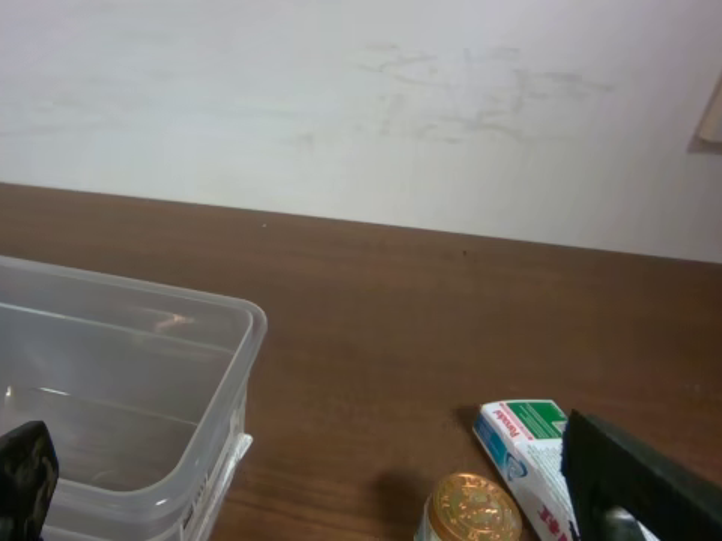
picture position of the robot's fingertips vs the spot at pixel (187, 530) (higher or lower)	higher
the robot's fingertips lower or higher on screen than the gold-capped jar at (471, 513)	higher
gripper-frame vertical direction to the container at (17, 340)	down
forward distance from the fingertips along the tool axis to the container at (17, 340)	198 mm
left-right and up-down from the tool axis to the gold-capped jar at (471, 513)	82 mm right; 121 mm down
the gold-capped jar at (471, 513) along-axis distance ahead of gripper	83 mm
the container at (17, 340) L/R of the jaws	left
